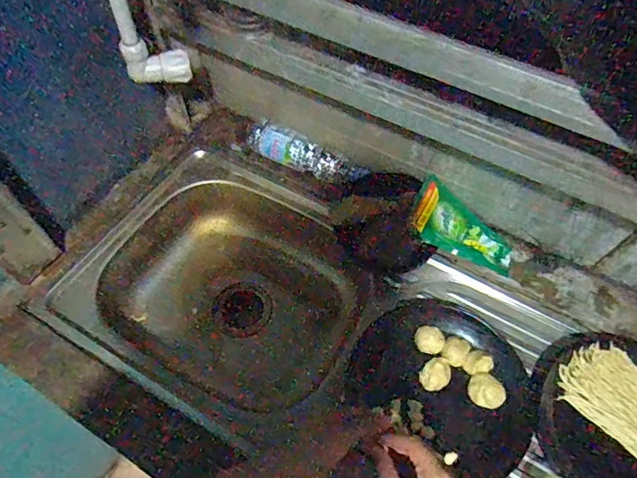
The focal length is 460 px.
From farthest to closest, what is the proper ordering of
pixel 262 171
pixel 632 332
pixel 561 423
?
pixel 262 171
pixel 632 332
pixel 561 423

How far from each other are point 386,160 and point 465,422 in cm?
42.5

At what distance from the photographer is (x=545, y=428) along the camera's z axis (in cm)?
62.8

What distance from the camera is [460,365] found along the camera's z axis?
2.143 ft

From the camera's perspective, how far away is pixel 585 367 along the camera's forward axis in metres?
0.663

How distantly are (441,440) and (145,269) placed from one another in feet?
1.879

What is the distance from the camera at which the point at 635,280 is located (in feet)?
2.331

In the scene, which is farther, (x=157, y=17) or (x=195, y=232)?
(x=195, y=232)

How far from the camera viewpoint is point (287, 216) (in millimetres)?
850

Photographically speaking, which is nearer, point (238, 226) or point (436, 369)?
point (436, 369)

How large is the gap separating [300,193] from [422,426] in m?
0.439

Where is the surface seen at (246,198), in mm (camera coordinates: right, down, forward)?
(-140, -79, 894)

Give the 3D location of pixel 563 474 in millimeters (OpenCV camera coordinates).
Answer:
(327, 314, 613)

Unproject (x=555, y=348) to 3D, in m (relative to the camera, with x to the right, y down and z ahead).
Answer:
(0.351, 0.162, 0.680)

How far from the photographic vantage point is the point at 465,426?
0.618 metres

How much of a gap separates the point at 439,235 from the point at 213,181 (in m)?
0.439

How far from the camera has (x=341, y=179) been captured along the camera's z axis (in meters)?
0.811

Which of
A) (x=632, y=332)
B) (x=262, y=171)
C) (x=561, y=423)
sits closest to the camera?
(x=561, y=423)

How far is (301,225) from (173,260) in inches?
9.88

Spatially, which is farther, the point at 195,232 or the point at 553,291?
the point at 195,232

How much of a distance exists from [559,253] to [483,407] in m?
0.288

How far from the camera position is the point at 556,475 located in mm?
581

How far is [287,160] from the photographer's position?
0.840 metres
